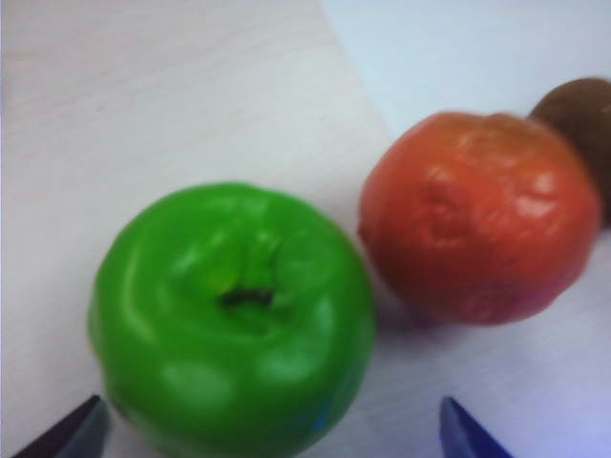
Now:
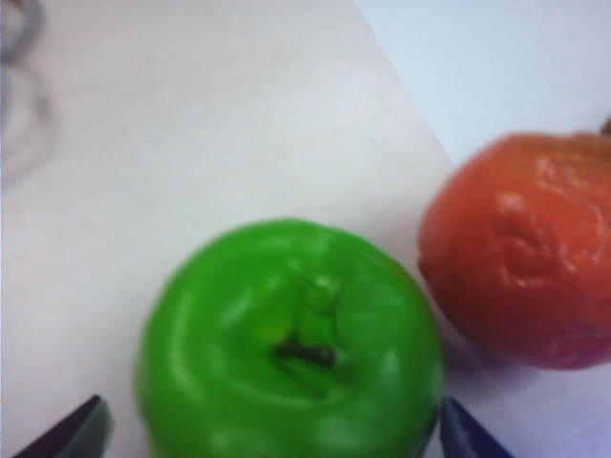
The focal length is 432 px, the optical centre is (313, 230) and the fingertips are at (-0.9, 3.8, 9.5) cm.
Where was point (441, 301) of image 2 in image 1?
[377, 263]
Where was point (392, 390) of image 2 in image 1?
[326, 330]
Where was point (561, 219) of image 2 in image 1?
[475, 188]
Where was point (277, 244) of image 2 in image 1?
[221, 203]
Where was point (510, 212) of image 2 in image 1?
[432, 181]
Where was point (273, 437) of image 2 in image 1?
[218, 368]
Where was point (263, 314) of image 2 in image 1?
[209, 265]
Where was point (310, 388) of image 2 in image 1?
[252, 327]
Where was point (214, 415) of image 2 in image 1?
[162, 349]
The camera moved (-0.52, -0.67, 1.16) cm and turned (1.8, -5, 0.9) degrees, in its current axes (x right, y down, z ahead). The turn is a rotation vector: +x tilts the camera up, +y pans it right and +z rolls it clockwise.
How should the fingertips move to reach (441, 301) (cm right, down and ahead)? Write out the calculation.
Match in image 1: (377, 263)
Lens distortion: small
Without the rotation = (377, 263) rotated by (-1.8, 5, -0.9) degrees = (417, 276)
Disparity in y = 276 - 301 = -25 px
Pixels from centre = 276 - 230 = 46 px
Depth = (focal length * move down - pixels from centre * move ahead) / disparity = (432 * (-0.67) - 46 * 1.16) / (-25) = (-289.44 - 53.36) / (-25) = -342.8 / (-25) = 13.7 cm
Right of the camera = (x - centre x) * depth / focal length = (441 - 313) * 13.7 / 432 = 4.1 cm
Down from the camera = (y - centre y) * depth / focal length = (301 - 230) * 13.7 / 432 = 2.3 cm
From the fingertips = (right, down, depth) - fingertips = (4.1, 2.3, 13.7) - (-0.9, 3.8, 9.5) = (5.0, -1.5, 4.2) cm
Between the fingers? no
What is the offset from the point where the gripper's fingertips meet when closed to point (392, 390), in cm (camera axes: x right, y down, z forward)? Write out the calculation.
Match in image 1: (326, 330)
Lens distortion: small
Without the rotation = (326, 330) rotated by (-1.8, 5, -0.9) degrees = (366, 345)
Disparity in y = 345 - 390 = -45 px
Pixels from centre = 345 - 230 = 115 px
Depth = (focal length * move down - pixels from centre * move ahead) / disparity = (432 * (-0.67) - 115 * 1.16) / (-45) = (-289.44 - 133.4) / (-45) = -422.84 / (-45) = 9.4 cm
Right of the camera = (x - centre x) * depth / focal length = (392 - 313) * 9.4 / 432 = 1.7 cm
Down from the camera = (y - centre y) * depth / focal length = (390 - 230) * 9.4 / 432 = 3.5 cm
From the fingertips = (right, down, depth) - fingertips = (1.7, 3.5, 9.4) - (-0.9, 3.8, 9.5) = (2.6, -0.3, -0.1) cm
Between the fingers? maybe
